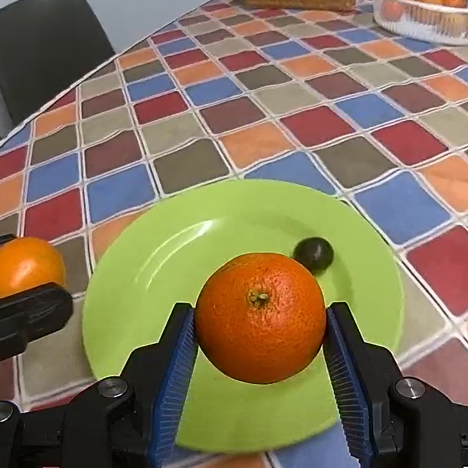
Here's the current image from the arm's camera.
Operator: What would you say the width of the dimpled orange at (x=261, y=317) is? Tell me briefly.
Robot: Approximately 3.9 centimeters.
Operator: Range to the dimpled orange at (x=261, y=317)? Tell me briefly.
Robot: 10.5 centimeters.
